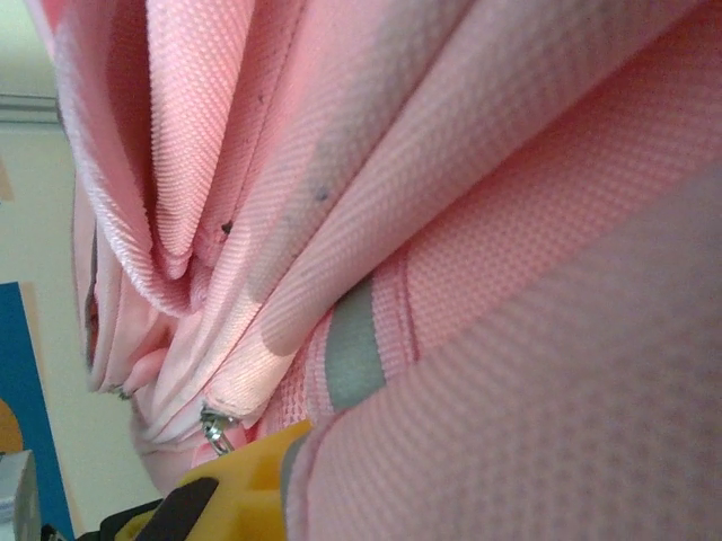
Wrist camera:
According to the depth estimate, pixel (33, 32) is 49 centimetres from the camera.
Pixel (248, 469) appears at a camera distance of 7 centimetres.
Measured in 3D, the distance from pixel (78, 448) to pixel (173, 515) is 70 centimetres.
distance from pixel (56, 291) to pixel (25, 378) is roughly 12 centimetres
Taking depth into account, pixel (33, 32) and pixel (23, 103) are 16 centimetres apart.
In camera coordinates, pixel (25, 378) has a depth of 59 centimetres.
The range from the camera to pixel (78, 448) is 61 centimetres.
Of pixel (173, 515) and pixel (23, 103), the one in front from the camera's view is pixel (173, 515).
